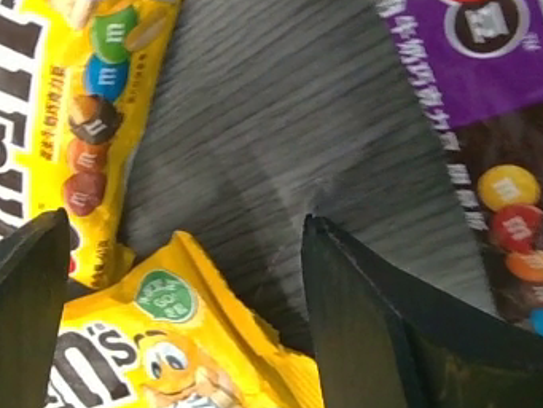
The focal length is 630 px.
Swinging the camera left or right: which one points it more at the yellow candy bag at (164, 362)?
left
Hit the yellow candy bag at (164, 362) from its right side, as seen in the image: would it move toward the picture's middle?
no
